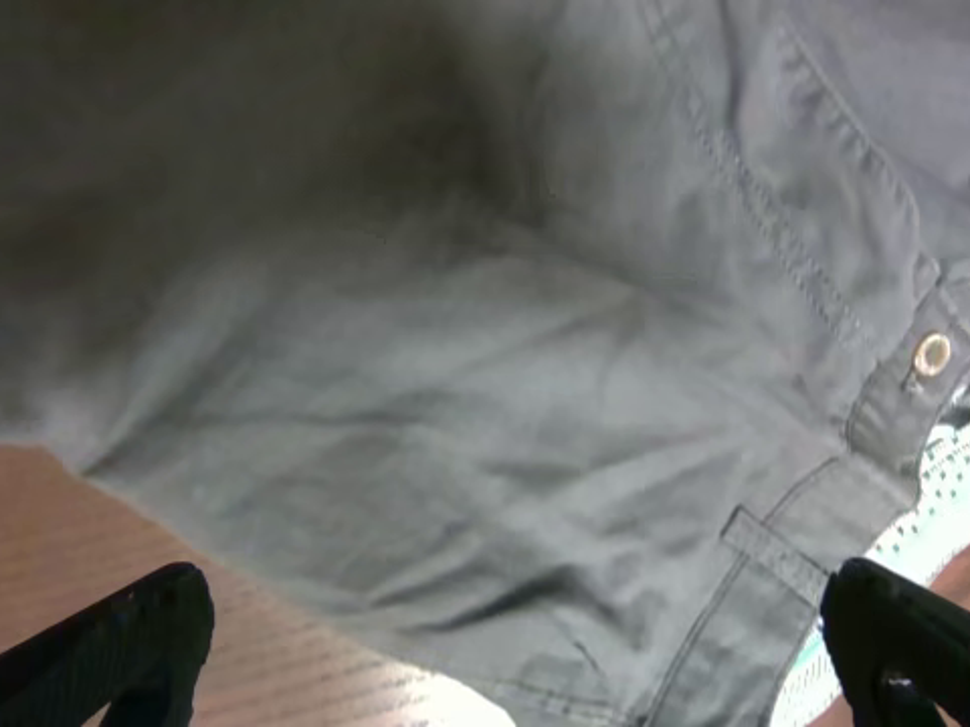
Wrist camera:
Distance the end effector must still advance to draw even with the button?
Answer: 5.5 inches in the pointing direction.
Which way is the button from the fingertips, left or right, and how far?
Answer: It's 5.8 inches right.
